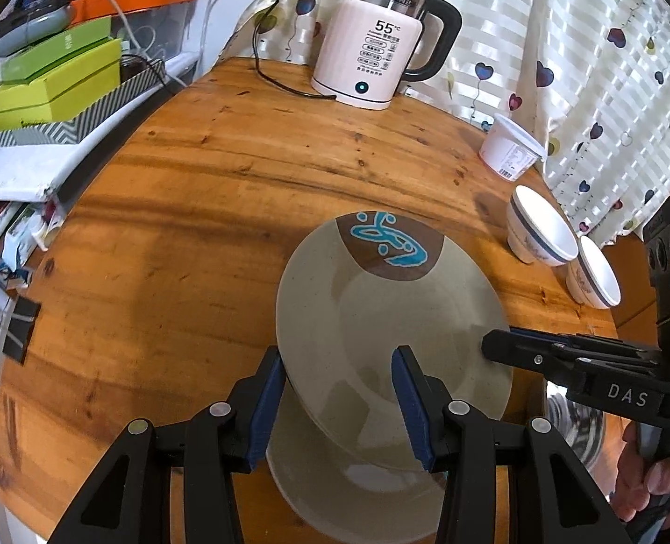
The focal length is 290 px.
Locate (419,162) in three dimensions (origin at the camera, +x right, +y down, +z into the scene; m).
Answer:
(0.113, -0.146, 0.352)

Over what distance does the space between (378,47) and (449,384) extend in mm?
432

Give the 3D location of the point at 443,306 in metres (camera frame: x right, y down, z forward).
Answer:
(0.065, 0.020, 0.163)

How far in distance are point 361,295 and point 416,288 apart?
0.118ft

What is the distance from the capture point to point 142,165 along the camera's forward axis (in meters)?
0.22

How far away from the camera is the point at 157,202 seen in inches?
8.09

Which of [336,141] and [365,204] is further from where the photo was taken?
[336,141]

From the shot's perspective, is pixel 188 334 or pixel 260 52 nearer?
pixel 188 334

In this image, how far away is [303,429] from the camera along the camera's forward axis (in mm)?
116

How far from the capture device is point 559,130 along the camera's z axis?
0.52 m

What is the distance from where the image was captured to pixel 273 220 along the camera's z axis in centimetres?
22.7

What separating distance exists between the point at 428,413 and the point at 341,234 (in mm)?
107

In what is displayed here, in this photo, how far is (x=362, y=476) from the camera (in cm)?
10.6

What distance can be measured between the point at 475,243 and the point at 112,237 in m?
0.35

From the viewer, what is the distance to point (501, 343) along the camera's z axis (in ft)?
0.47

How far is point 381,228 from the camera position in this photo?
0.17m

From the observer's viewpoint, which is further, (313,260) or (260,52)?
(260,52)

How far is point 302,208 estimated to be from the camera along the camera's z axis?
24.3 cm

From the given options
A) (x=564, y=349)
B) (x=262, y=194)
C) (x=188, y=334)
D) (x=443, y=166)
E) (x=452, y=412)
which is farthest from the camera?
(x=443, y=166)

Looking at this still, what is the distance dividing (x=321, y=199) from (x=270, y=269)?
90 millimetres

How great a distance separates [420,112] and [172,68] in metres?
0.50

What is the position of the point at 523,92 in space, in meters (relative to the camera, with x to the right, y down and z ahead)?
(0.461, -0.446, 0.488)

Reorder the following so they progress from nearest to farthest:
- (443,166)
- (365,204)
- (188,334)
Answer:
(188,334) → (365,204) → (443,166)
